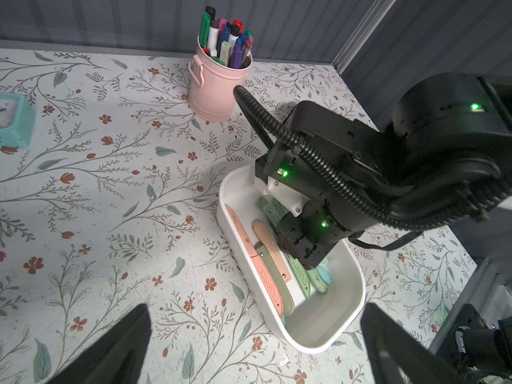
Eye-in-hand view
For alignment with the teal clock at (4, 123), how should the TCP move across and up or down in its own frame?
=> left by 307 mm, up by 40 mm
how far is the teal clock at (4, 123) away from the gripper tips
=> about 373 mm
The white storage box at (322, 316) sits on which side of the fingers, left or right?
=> right
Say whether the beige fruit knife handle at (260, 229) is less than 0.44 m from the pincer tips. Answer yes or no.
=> yes
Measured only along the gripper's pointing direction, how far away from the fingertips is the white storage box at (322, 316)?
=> about 140 mm
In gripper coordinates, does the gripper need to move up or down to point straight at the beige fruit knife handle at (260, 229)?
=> down
